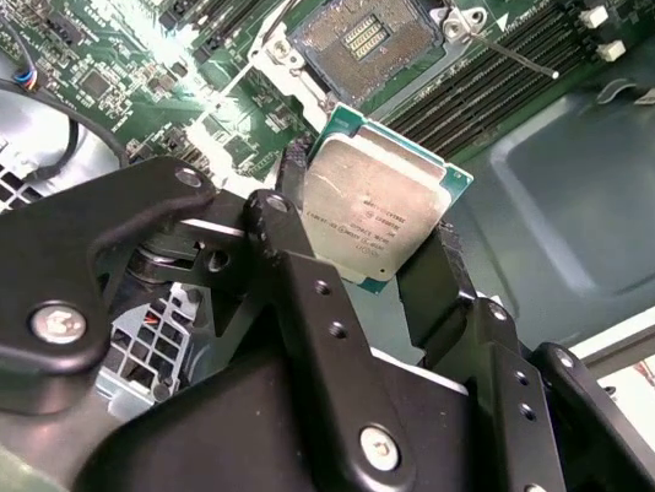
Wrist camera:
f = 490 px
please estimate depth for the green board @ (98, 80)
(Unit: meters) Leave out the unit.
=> 0.249
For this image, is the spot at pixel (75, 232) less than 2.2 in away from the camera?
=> No.
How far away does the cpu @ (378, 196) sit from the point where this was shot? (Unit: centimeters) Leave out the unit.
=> 14.2
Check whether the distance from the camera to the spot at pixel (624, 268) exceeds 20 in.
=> No.
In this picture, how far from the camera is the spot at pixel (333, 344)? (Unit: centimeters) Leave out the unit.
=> 7.6
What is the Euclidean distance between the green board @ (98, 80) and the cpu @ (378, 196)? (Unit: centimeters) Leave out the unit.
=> 18.5
